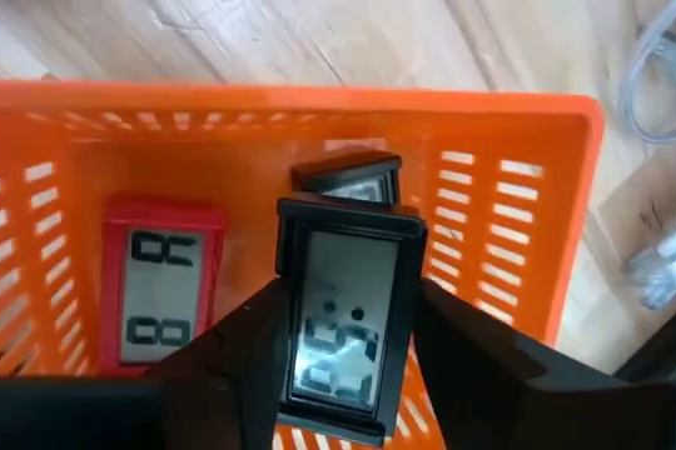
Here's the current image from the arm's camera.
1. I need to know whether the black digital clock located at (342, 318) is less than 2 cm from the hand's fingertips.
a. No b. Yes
b.
